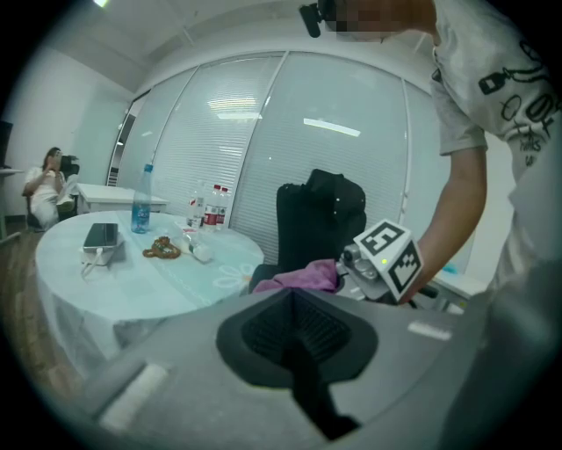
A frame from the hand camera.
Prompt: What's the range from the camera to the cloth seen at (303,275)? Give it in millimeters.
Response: 187 millimeters

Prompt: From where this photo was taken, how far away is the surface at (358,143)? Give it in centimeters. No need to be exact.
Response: 74 centimeters

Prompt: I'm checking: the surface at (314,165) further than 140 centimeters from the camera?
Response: no

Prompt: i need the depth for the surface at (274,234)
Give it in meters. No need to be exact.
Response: 0.85 meters

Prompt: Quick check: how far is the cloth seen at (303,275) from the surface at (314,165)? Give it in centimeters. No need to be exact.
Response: 76 centimeters

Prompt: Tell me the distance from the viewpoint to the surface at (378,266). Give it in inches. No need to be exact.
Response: 5 inches

